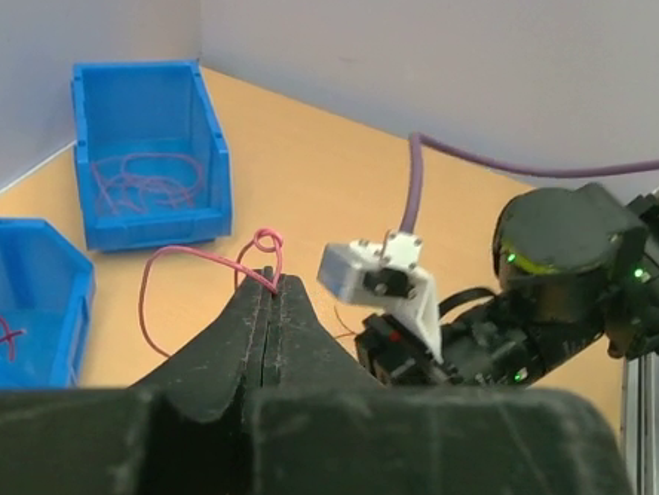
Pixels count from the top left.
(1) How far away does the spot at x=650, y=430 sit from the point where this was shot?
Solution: 0.562 metres
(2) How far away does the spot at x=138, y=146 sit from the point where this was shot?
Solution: 0.754 metres
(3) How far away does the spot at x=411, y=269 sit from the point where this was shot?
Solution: 0.314 metres
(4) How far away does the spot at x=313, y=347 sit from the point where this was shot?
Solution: 0.095 metres
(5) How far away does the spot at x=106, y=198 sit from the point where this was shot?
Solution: 0.668 metres
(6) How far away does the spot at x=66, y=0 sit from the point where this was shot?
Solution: 0.643 metres
